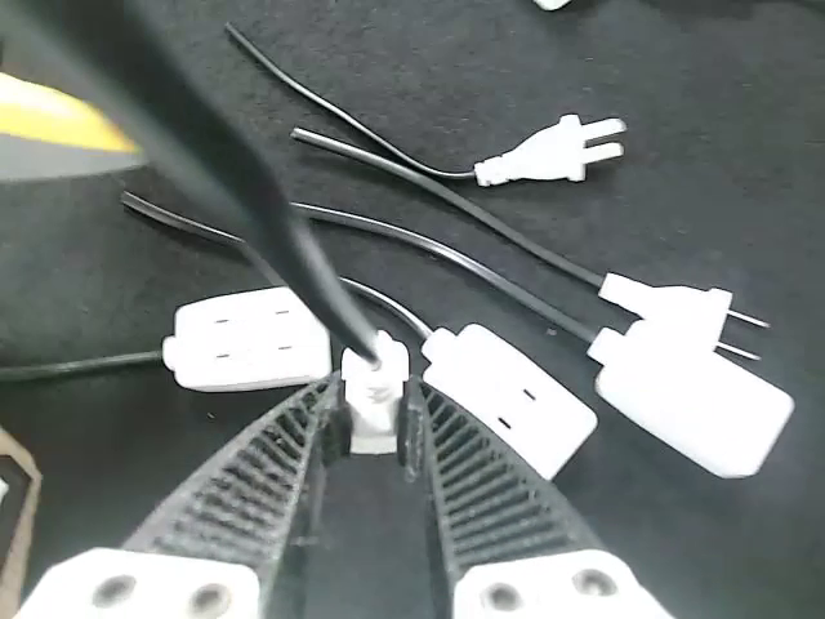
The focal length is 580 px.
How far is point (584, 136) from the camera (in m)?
0.21
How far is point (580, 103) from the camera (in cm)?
22.6
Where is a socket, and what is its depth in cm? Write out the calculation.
Pixel: (512, 393)
Endpoints: (434, 335), (575, 449)
Span in the image = √((575 − 434)² + (449 − 335)²) = 181 px
Physical span ≈ 5.5 cm
Depth = focal length × physical span ÷ span in the image = 580 × 5.5 ÷ 181 = 17.6 cm
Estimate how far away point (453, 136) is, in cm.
22.4
